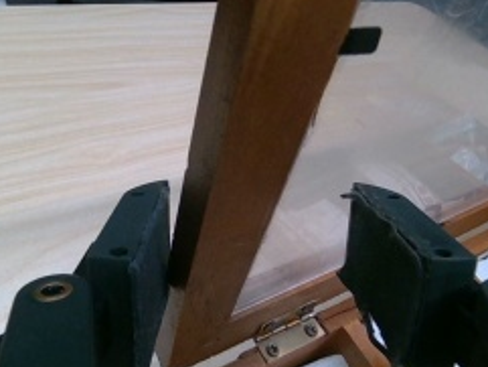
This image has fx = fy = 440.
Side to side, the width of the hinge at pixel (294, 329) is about 1.1 centimeters.
